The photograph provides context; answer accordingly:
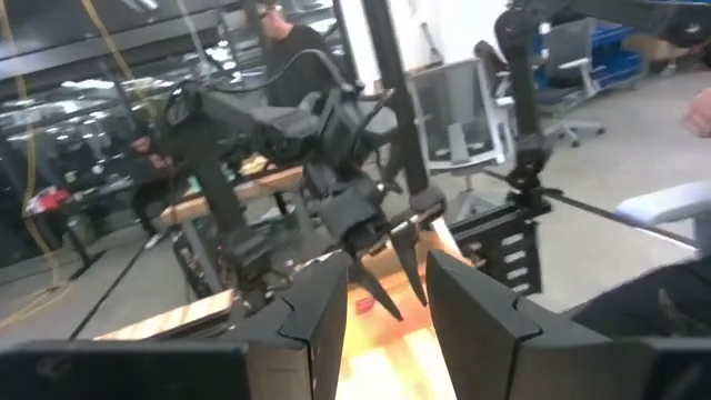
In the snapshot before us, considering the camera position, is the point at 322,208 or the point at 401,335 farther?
the point at 401,335

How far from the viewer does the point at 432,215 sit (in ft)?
1.34

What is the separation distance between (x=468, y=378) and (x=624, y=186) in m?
3.23

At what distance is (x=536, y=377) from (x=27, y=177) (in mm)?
5407

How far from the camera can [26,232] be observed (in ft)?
14.27

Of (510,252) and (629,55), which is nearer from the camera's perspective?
(510,252)

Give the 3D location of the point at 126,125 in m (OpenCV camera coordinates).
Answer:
(-2.499, -0.848, 3.848)

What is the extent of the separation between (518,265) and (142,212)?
470.4 cm

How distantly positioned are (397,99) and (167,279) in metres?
3.33

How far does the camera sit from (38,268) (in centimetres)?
445.9

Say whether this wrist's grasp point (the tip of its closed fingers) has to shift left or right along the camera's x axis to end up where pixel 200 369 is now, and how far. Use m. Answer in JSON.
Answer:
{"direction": "left", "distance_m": 0.026}

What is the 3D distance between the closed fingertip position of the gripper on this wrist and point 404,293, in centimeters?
54.8

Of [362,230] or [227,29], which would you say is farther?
[227,29]

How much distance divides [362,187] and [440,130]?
2434 millimetres

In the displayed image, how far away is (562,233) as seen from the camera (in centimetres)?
232.6

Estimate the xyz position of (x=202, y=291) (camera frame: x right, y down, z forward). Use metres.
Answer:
(-1.019, 0.579, 2.355)

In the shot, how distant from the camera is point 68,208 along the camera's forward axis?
4266mm

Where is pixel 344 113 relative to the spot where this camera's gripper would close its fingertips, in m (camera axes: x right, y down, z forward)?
(-0.023, -0.112, 0.264)

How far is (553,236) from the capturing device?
7.634ft

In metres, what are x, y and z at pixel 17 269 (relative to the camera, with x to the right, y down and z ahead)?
(-4.241, 0.820, 4.438)

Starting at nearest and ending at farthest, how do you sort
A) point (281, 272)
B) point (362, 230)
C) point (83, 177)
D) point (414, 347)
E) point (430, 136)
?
point (362, 230) → point (414, 347) → point (281, 272) → point (430, 136) → point (83, 177)

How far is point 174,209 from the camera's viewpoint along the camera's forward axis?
192.9 cm

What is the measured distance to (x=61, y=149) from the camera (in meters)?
3.89

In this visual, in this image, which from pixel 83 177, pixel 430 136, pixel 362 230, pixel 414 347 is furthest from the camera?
pixel 83 177

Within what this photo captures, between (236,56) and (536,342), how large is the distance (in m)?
3.81

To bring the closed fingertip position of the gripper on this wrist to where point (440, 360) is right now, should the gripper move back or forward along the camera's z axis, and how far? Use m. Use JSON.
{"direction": "forward", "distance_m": 0.382}

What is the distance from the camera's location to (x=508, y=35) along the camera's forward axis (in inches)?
24.54
